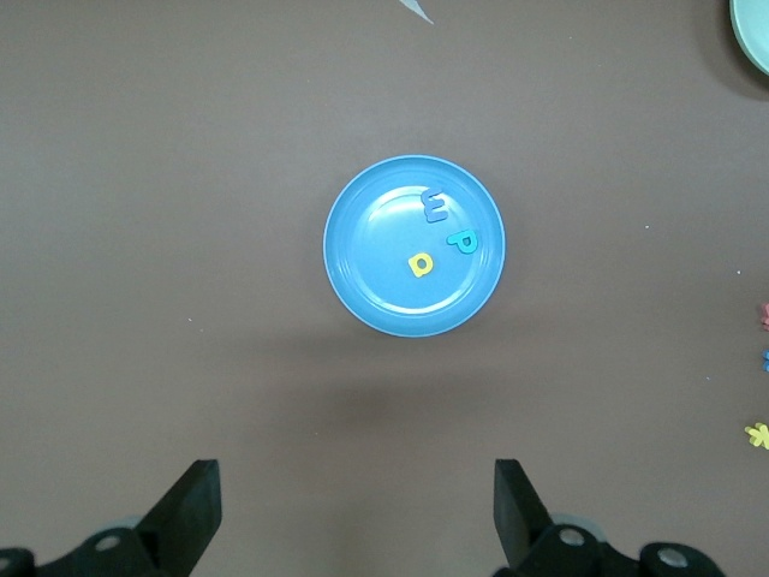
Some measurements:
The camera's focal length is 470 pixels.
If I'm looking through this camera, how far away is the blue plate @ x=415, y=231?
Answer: 522 mm
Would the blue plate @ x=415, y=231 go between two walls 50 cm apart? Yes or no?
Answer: yes
